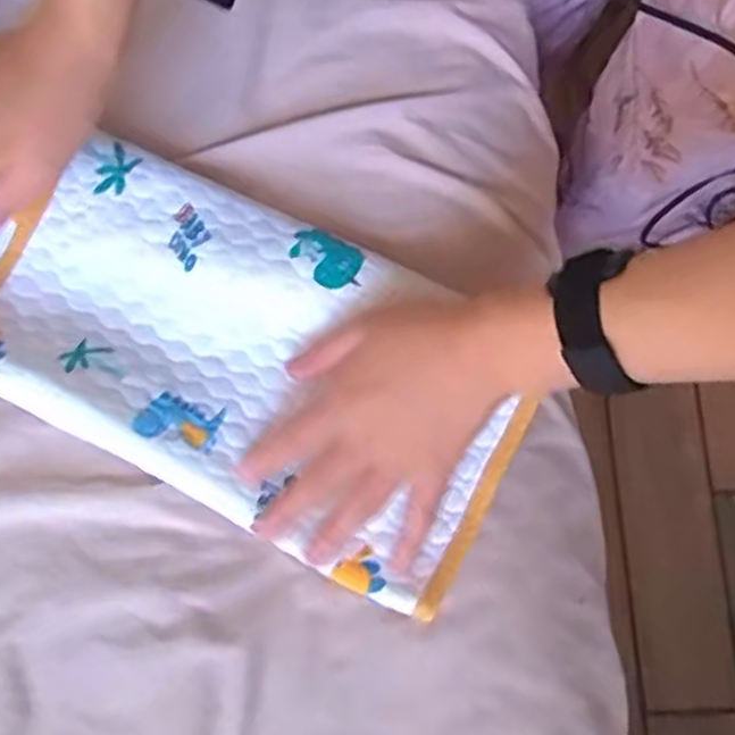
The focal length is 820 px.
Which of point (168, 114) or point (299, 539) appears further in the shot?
point (168, 114)

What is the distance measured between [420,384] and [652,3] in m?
0.34

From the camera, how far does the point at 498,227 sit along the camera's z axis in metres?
0.52

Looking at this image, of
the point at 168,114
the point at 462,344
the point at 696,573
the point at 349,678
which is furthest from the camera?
the point at 696,573

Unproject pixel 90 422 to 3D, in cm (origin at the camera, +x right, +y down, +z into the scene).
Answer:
(-15.3, 3.0, 44.5)

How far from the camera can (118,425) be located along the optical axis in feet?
1.46

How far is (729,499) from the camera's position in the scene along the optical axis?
107.5cm

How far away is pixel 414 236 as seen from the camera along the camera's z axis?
20.08 inches

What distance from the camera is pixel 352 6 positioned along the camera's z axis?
1.826 ft

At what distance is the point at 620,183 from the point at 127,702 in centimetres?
48.3

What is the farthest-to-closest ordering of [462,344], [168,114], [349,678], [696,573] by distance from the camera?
[696,573], [168,114], [349,678], [462,344]

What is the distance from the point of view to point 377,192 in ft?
1.70

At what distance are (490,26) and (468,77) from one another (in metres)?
0.05

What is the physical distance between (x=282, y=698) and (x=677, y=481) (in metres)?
0.78

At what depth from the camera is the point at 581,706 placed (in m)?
0.48

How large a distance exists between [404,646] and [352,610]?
0.110 feet

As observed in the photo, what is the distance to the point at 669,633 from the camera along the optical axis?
3.437ft

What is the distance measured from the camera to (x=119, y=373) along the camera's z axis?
461 millimetres

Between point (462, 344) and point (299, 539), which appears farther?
point (299, 539)

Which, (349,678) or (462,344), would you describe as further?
(349,678)

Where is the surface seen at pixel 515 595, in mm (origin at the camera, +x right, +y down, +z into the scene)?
(82, 128, 479)

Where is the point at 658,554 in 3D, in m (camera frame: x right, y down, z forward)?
(0.361, 0.233, 1.071)

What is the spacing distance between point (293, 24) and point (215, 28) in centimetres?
5.3
